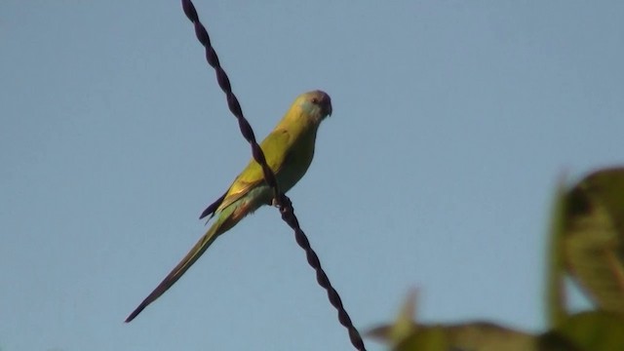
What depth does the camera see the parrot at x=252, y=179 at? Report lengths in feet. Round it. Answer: About 4 feet
